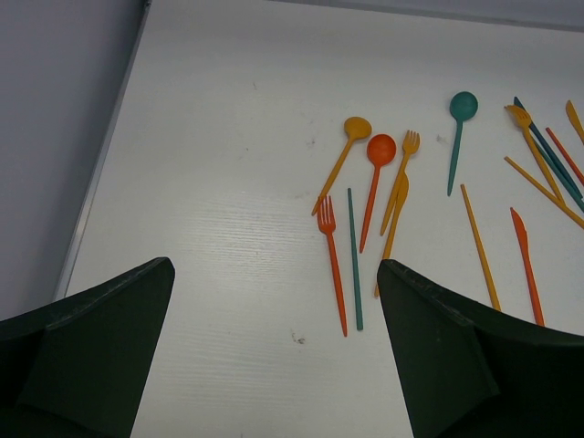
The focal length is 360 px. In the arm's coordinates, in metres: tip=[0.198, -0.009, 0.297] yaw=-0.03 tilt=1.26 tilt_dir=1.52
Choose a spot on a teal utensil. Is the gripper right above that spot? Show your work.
Teal utensil: pixel (354, 256)
Where the gripper would land: (270, 330)
Gap right in the picture ≈ 0.104 m
Gap up in the picture ≈ 0.091 m
Picture right, in the arm's axes = (cos(yaw), sin(yaw)) = (cos(-0.03), sin(-0.03)) = (1.000, -0.030)
Picture up, in the arm's axes = (-sin(yaw), cos(yaw)) = (0.030, 1.000)
Move = gap right × picture right + gap up × picture up = 0.104 × (1.000, -0.030) + 0.091 × (0.030, 1.000) = (0.107, 0.088) m
Target = tip + move = (0.198, -0.009) + (0.107, 0.088) = (0.305, 0.079) m
Distance to move = √(0.107² + 0.088²) = 0.139 m
Lined up (within 0.02 m)? 0.139 ≥ 0.02, so no
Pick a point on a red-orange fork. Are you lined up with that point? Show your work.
Red-orange fork: pixel (335, 265)
Where the gripper would land: (270, 330)
Gap right in the picture ≈ 0.079 m
Gap up in the picture ≈ 0.079 m
Picture right, in the arm's axes = (cos(yaw), sin(yaw)) = (cos(-0.03), sin(-0.03)) = (1.000, -0.030)
Picture up, in the arm's axes = (-sin(yaw), cos(yaw)) = (0.030, 1.000)
Move = gap right × picture right + gap up × picture up = 0.079 × (1.000, -0.030) + 0.079 × (0.030, 1.000) = (0.081, 0.077) m
Target = tip + move = (0.198, -0.009) + (0.081, 0.077) = (0.279, 0.068) m
Distance to move = √(0.081² + 0.077²) = 0.112 m
Lined up (within 0.02 m)? 0.112 ≥ 0.02, so no
